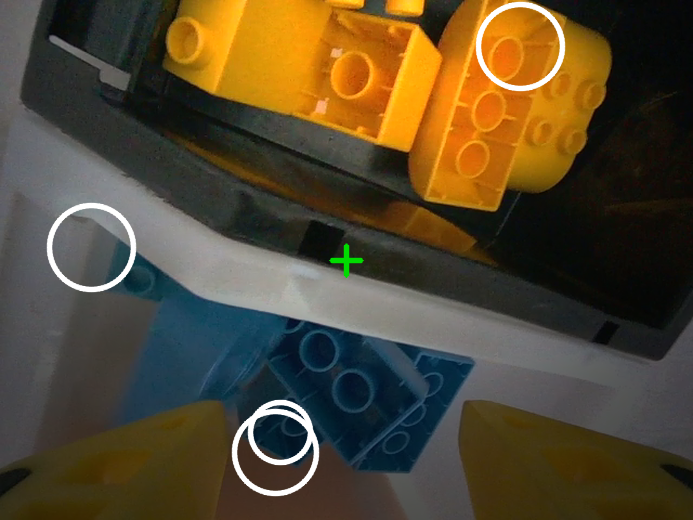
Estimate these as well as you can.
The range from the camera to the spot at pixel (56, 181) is 8.3 centimetres.
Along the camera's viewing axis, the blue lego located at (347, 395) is 12.7 centimetres out.
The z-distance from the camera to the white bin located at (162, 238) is 7.3 centimetres.
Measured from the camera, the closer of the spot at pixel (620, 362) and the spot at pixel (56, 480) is the spot at pixel (56, 480).
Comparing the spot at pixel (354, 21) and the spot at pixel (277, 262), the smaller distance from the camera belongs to the spot at pixel (277, 262).
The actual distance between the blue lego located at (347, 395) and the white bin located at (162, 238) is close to 7.7 centimetres.
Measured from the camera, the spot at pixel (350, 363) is 12.7 centimetres away.
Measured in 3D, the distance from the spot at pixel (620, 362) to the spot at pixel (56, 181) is 15.2 centimetres.
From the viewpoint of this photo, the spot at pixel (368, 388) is 12.8 centimetres away.
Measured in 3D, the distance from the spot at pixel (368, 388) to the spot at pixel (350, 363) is 0.9 centimetres.
